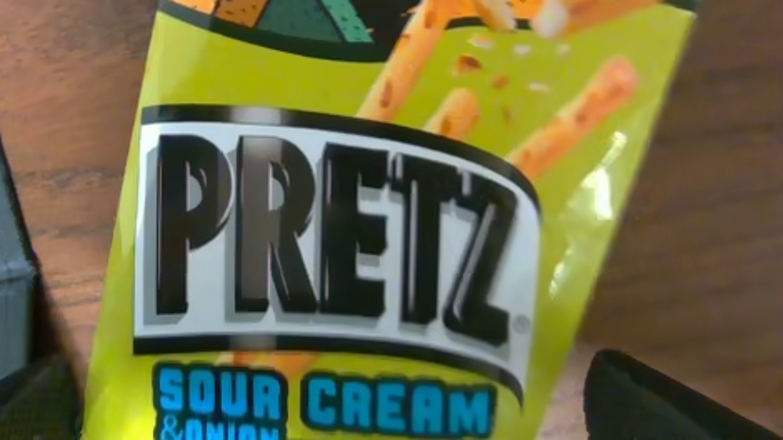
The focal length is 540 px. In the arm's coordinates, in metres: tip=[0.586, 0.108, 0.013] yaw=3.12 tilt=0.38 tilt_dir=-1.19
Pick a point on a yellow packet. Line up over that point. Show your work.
Yellow packet: at (415, 49)
Spot straight below the gripper: (322, 396)
Offset right in the image: about 0.016 m
Offset up in the image: about 0.057 m
Image right, in the arm's axes = (cos(yaw), sin(yaw)) = (cos(3.12), sin(3.12)) = (-1.000, 0.022)
Image up, in the arm's axes = (-sin(yaw), cos(yaw)) = (-0.022, -1.000)
Move = offset right * image right + offset up * image up = 0.016 * (-1.000, 0.022) + 0.057 * (-0.022, -1.000) = (-0.017, -0.057) m
Goal = tip + move = (0.586, 0.108) + (-0.017, -0.057) = (0.569, 0.051) m
Length of the move = sqrt((-0.017)^2 + (-0.057)^2) = 0.059 m
Lined up already (within 0.02 m)? 0.059 >= 0.02, so no
